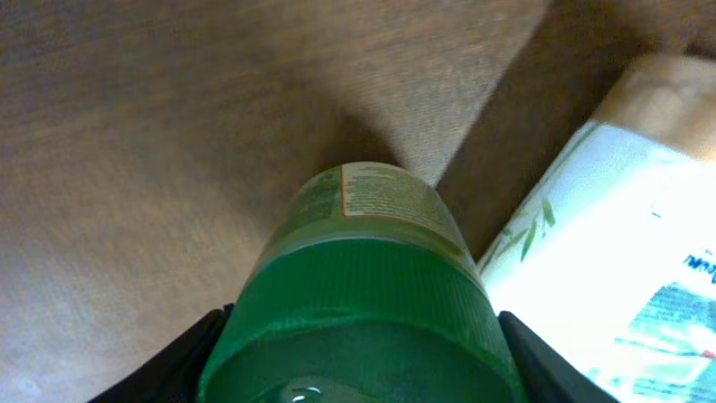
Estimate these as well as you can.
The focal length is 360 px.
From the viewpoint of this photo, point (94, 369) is 17.8 centimeters away.
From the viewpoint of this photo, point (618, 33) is 13.9 centimeters away.
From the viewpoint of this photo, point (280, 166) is 14.9 centimeters away.
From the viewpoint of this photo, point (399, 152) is 15.0 centimeters away.
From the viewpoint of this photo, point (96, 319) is 16.9 centimeters away.
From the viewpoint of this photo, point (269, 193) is 15.3 centimeters away.
